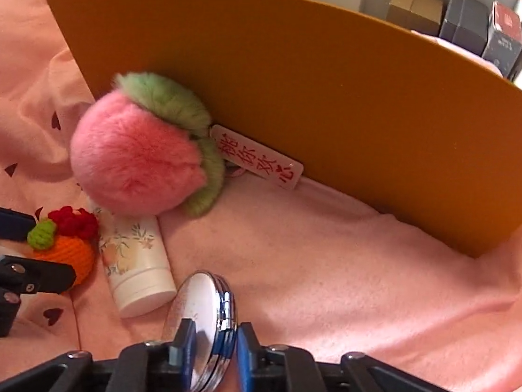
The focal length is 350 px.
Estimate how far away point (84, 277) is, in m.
0.216
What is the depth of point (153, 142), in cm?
17.4
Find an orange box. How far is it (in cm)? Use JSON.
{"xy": [341, 85], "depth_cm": 13.2}
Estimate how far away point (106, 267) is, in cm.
21.4
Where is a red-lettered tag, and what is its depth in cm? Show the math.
Pixel: (257, 163)
Endpoints: (215, 138), (299, 179)
Span in pixels = sqrt((299 - 215)^2 + (179 - 138)^2) = 93 px
Physical span ≈ 5.6 cm
Distance = focal length * physical span / span in pixels = 350 * 5.6 / 93 = 21.1 cm
